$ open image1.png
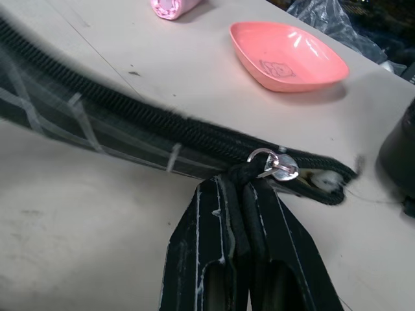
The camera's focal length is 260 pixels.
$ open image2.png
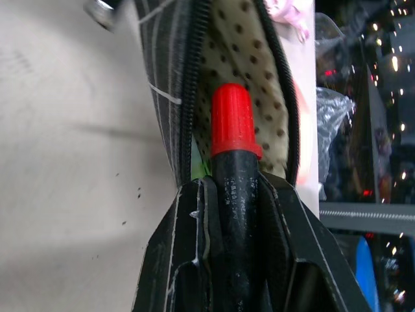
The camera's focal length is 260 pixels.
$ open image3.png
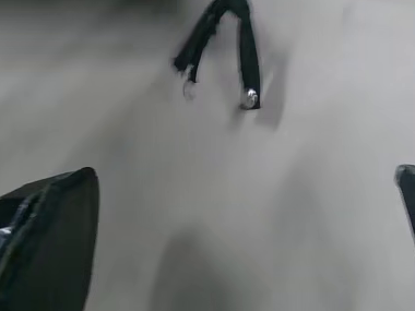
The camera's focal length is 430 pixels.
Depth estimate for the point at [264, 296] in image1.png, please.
I'd say 60 mm.
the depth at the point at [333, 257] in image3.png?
Looks like 130 mm.
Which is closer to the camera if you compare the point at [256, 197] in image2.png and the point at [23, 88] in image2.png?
Looks like the point at [256, 197] in image2.png.
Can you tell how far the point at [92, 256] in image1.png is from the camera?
Somewhere near 156 mm.
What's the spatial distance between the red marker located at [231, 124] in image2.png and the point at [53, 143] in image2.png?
Roughly 115 mm.
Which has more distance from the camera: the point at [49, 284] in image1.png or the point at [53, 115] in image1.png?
The point at [49, 284] in image1.png lies farther out.
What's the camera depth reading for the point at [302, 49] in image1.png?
It's about 356 mm away.
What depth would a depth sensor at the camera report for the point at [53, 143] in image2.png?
I'd estimate 150 mm.
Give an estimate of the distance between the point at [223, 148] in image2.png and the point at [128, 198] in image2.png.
Close to 117 mm.
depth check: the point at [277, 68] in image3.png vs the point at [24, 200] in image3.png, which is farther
The point at [277, 68] in image3.png, I'd say.
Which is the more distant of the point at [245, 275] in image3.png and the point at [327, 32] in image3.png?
The point at [327, 32] in image3.png is deeper.
